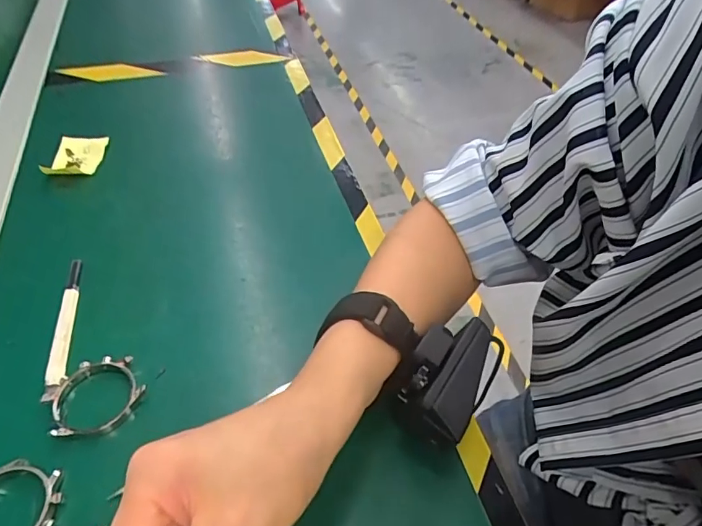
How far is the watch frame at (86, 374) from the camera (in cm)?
28.9
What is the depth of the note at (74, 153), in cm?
45.6
